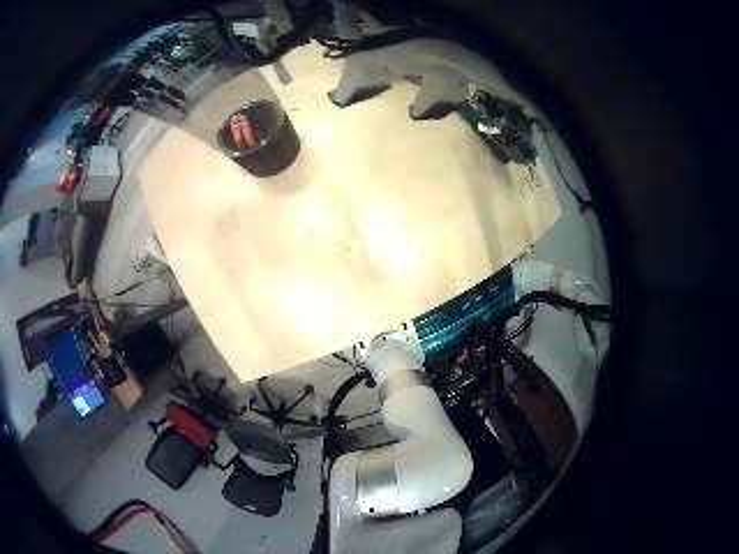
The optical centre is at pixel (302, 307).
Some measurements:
Query: how far away is the spot at pixel (315, 400) from the spot at pixel (409, 192)
Measure in cm. Roughly is fine. Answer in JSON.
Result: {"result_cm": 154}
Query: The spot at pixel (354, 331) — depth in cm? Roughly is fine. Answer in JSON.
Result: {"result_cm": 33}
Query: Could you figure out which of the spot at pixel (315, 400) and the spot at pixel (239, 460) is farther away? Answer in JSON.
Result: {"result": "spot at pixel (315, 400)"}
Query: Compared with the spot at pixel (160, 354), is the spot at pixel (409, 192) farther from the camera? Answer in JSON.
Result: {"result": false}
Query: What's the distance from my viewpoint to the spot at pixel (361, 197) in cm? Roughly is fine. Answer in JSON.
Result: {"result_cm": 25}
